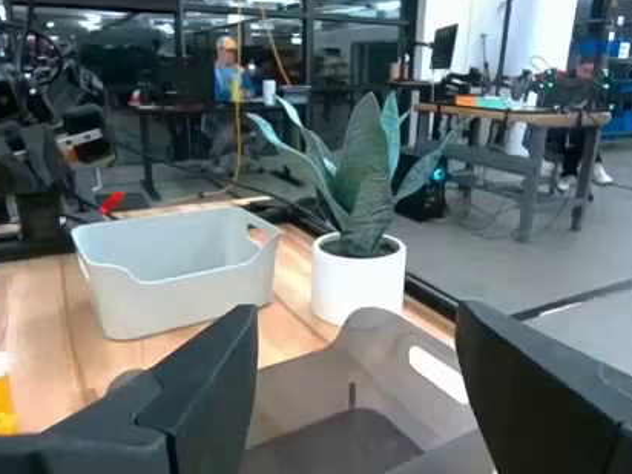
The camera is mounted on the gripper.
<question>The point at x=158, y=416 — depth?</question>
<answer>0.2 feet</answer>
<question>Depth estimate for the point at x=309, y=235, please.</question>
<answer>2.5 feet</answer>
<question>In this photo, does the point at x=206, y=60 lie less than 30 feet from the point the shot was taken from?</question>
<answer>yep</answer>
<question>Please tell me the depth of the point at x=473, y=391 as seen from the camera.</question>
<answer>0.3 feet</answer>
<question>Tell me the distance from the viewpoint to the point at x=431, y=263.</question>
<answer>9.9 feet</answer>
